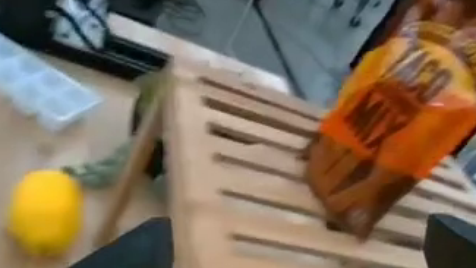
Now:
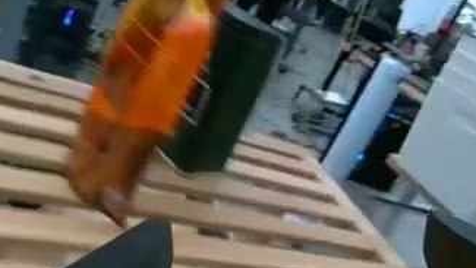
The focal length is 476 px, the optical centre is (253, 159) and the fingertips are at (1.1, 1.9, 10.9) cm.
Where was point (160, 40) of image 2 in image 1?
[421, 105]
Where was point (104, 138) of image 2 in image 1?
[361, 169]
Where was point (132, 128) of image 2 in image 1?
[389, 169]
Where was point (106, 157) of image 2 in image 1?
[360, 184]
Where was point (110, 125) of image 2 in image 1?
[363, 158]
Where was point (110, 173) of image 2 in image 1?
[363, 198]
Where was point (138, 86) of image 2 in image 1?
[396, 137]
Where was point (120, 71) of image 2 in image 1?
[372, 116]
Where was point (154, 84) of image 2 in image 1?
[414, 139]
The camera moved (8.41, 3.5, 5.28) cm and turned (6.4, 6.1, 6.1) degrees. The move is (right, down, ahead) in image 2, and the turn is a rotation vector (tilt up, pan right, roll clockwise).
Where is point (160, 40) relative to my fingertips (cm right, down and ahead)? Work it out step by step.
Match in image 1: (421, 105)
Lens distortion: small
Corrected for the turn = (421, 105) rotated by (-6.4, -6.1, -6.1) degrees = (361, 145)
Parallax in x = 361 - 160 = 201 px
Pixels from centre = 361 - 253 = 108 px
Depth = (focal length * move right - pixels from centre * move ahead) / parallax = (476 * 8.41 - 108 * 5.28) / 201 = (4003.16 - 570.24) / 201 = 3432.92 / 201 = 17.1 cm
Right of the camera = (x - centre x) * depth / focal length = (160 - 253) * 17.1 / 476 = -3.3 cm
Down from the camera = (y - centre y) * depth / focal length = (40 - 159) * 17.1 / 476 = -4.3 cm
Offset = (right, down, depth) - fingertips = (-3.3, -4.3, 17.1) - (1.1, 1.9, 10.9) = (-4.4, -6.2, 6.2) cm
Between the fingers? no
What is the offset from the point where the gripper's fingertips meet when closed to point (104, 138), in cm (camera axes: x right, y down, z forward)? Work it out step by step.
Match in image 1: (361, 169)
Lens distortion: small
Corrected for the turn = (361, 169) rotated by (-6.4, -6.1, -6.1) degrees = (313, 213)
Parallax in x = 313 - 104 = 209 px
Pixels from centre = 313 - 253 = 60 px
Depth = (focal length * move right - pixels from centre * move ahead) / parallax = (476 * 8.41 - 60 * 5.28) / 209 = (4003.16 - 316.8) / 209 = 3686.36 / 209 = 17.6 cm
Right of the camera = (x - centre x) * depth / focal length = (104 - 253) * 17.6 / 476 = -5.5 cm
Down from the camera = (y - centre y) * depth / focal length = (138 - 159) * 17.6 / 476 = -0.8 cm
Offset = (right, down, depth) - fingertips = (-5.5, -0.8, 17.6) - (1.1, 1.9, 10.9) = (-6.6, -2.7, 6.7) cm
Between the fingers? no
